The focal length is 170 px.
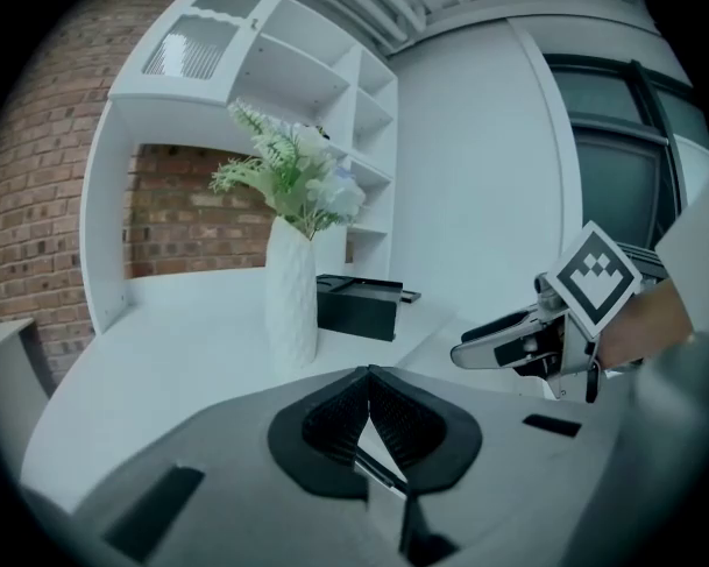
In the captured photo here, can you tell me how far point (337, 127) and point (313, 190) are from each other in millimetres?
605

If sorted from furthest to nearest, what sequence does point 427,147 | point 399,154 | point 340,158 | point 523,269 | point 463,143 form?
1. point 399,154
2. point 427,147
3. point 463,143
4. point 523,269
5. point 340,158

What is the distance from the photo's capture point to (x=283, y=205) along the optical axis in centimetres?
17.0

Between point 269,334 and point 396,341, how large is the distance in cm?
22.0

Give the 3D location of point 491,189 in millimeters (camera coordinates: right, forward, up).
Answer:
(664, 655, 458)

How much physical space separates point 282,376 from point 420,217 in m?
1.012

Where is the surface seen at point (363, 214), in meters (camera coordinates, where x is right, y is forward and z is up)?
(0.045, 0.841, 0.344)

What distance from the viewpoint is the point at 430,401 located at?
63 millimetres

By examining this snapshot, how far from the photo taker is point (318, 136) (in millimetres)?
137

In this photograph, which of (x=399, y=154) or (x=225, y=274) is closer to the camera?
(x=225, y=274)

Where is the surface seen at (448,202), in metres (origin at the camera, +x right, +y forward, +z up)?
(0.502, 0.817, 0.436)

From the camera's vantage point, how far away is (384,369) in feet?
0.329

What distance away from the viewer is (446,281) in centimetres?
88.4

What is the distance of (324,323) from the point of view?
1.150ft

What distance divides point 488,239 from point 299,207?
2.927 feet

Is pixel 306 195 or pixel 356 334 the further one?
pixel 356 334

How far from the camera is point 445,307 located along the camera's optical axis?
21.50 inches

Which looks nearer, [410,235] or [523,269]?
[523,269]

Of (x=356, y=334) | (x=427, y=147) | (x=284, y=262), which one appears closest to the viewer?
(x=284, y=262)

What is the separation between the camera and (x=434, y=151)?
0.812 meters

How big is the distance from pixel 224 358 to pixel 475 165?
1.176m

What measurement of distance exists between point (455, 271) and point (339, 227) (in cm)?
65.0

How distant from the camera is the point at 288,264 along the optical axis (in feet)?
0.631
